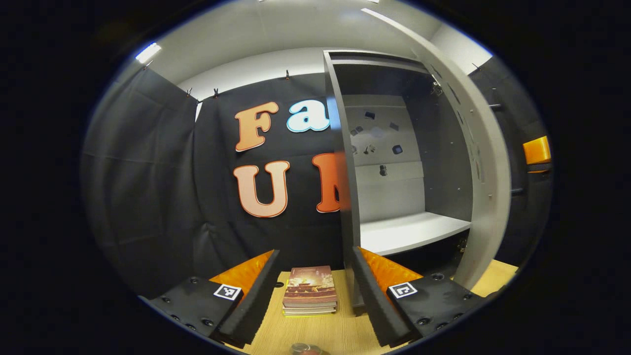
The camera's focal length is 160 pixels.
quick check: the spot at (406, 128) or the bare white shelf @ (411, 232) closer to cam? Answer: The bare white shelf @ (411, 232).
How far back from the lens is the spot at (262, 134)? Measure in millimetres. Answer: Roughly 780 mm.
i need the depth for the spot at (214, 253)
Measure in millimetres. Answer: Roughly 663 mm.
